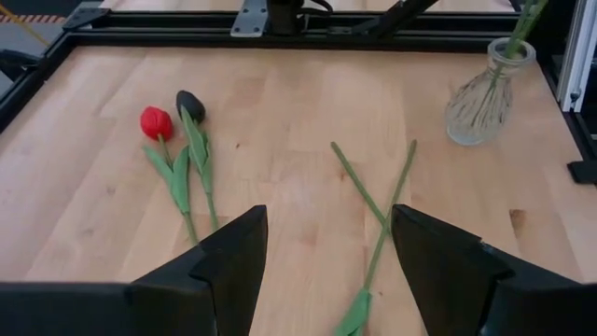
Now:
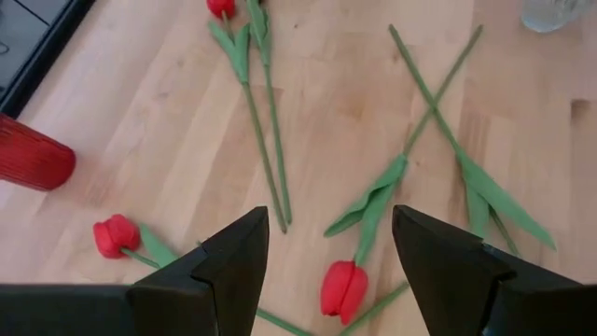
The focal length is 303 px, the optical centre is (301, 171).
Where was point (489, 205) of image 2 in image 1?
out of view
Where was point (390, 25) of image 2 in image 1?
[332, 142]
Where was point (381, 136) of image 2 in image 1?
[338, 265]
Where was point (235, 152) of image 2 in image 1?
hidden
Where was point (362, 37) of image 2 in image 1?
[306, 156]
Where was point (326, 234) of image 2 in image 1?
out of view
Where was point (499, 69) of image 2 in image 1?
[439, 182]
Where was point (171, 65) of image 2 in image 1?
[98, 195]
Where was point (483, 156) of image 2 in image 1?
hidden
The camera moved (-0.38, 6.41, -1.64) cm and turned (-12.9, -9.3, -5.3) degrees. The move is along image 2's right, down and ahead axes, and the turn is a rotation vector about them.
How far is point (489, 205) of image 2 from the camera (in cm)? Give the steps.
Same point in image 1: out of view, so can't triangulate
Estimated depth ≈ 25.1 cm
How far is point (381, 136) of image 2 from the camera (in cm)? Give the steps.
Same point in image 1: (338, 265)
Lens distortion: small
Corrected for the turn = (338, 265) rotated by (12.9, 9.3, 5.3) degrees = (381, 201)
Disparity in y = 201 - 136 = 65 px
Pixels from centre = 201 - 171 = 30 px
Depth = (focal length * move down - pixels from centre * move ahead) / disparity = (303 * 6.41 - 30 * (-1.64)) / 65 = (1942.23 - (-49.2)) / 65 = 1991.43 / 65 = 30.6 cm
